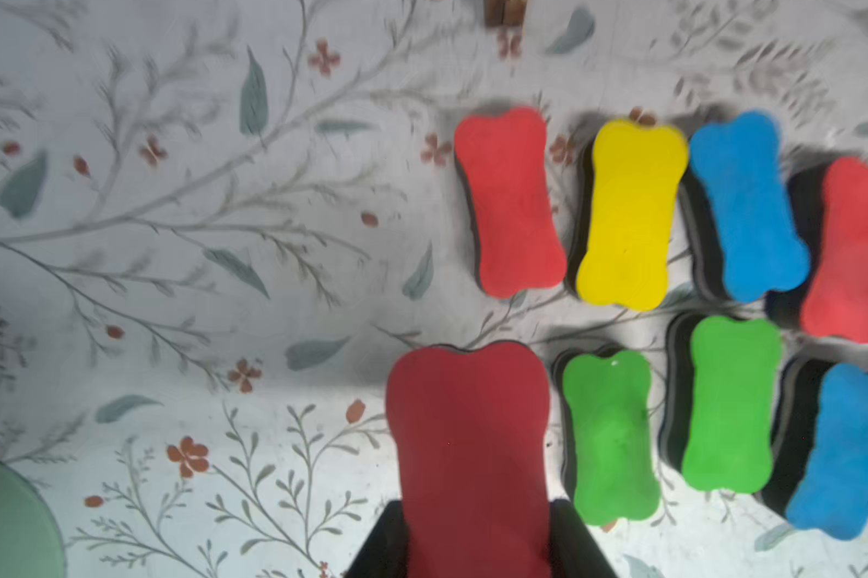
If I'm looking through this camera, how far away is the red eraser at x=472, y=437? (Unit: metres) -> about 0.082 m
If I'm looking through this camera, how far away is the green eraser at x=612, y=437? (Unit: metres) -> about 0.160 m
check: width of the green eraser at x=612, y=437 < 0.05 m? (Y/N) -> Y
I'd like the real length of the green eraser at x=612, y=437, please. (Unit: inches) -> about 2.7 in
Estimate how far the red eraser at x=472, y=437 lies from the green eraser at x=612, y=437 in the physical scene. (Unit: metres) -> about 0.102 m
